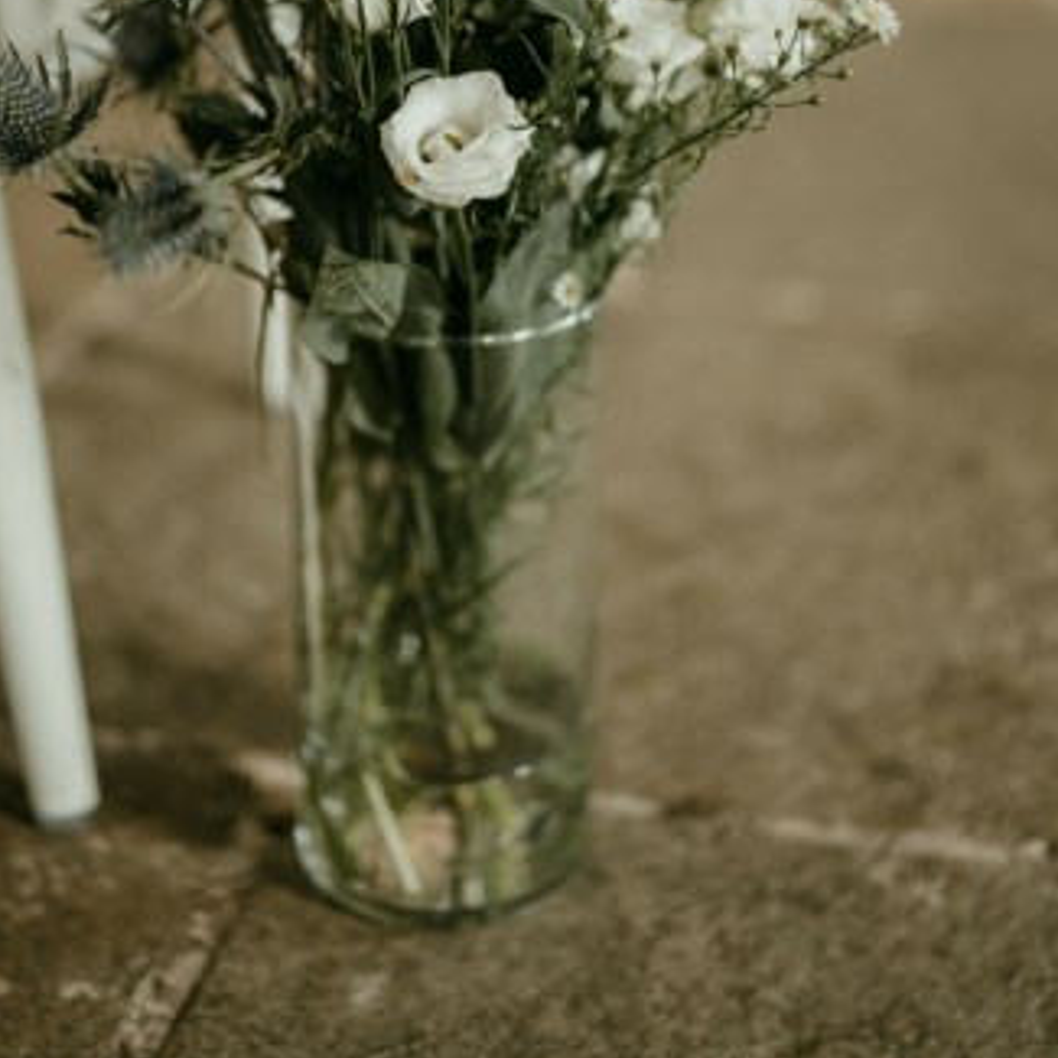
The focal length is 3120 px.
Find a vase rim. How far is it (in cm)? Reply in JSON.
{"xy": [496, 336], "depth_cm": 124.4}
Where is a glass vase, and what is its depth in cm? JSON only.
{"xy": [444, 616], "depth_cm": 130.8}
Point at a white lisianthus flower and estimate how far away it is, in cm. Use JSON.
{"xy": [457, 138], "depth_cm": 113.5}
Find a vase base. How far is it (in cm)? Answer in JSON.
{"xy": [441, 841], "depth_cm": 132.6}
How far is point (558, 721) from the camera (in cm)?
135.2
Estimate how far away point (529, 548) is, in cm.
132.1
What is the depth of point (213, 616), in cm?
157.5
